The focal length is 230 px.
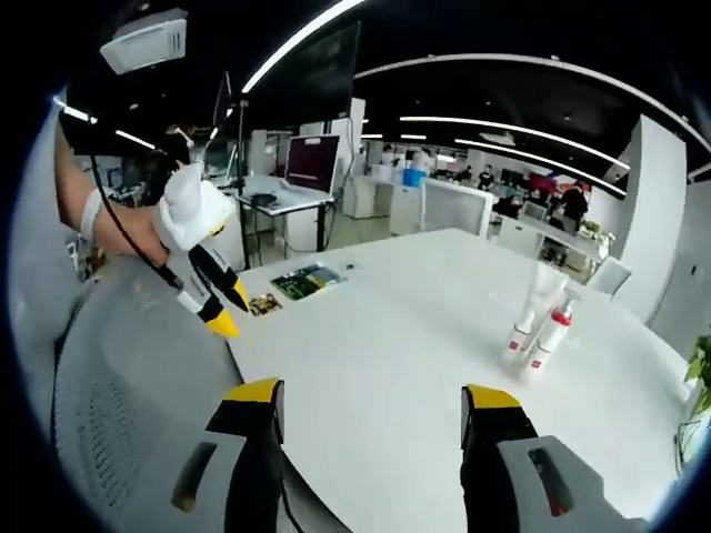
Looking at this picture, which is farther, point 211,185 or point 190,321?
point 190,321

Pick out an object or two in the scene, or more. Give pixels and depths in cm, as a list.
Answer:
- large white table (422, 355): 36.5 cm
- skincare bottles (548, 338): 27.3 cm

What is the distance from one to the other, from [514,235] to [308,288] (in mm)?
2244

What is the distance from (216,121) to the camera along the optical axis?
849 millimetres

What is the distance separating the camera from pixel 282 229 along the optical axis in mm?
2079

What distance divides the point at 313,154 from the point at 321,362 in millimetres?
769

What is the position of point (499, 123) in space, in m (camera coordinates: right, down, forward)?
(2.765, -3.334, 3.676)

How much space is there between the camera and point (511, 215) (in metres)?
2.108

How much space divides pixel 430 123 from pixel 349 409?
627.2cm

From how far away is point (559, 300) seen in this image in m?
0.280

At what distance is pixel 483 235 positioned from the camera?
1.230m

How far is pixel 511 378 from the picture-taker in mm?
322

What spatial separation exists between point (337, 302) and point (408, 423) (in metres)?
0.284

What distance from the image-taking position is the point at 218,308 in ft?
0.737

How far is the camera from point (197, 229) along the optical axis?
0.164 meters

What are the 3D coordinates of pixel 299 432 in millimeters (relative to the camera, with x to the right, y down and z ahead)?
(-84, 182, 225)

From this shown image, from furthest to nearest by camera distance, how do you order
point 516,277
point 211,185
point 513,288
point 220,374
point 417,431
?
point 516,277 → point 513,288 → point 220,374 → point 417,431 → point 211,185

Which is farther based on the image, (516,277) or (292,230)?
(292,230)
